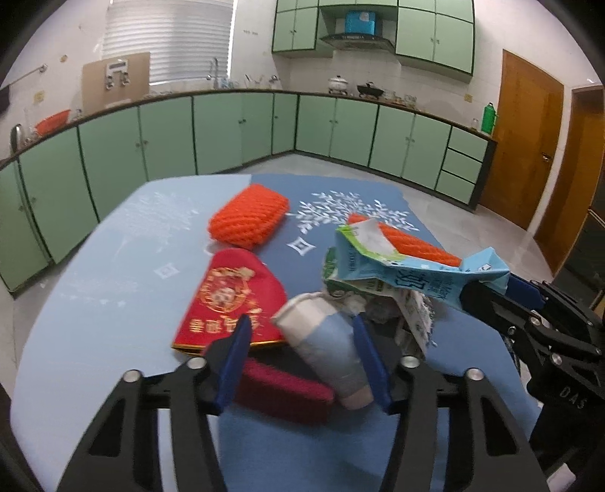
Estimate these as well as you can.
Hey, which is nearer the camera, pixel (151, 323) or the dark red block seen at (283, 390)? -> the dark red block seen at (283, 390)
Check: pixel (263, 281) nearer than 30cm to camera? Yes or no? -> yes
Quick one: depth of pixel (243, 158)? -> about 196.1cm
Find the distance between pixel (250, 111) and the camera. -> about 174.7cm
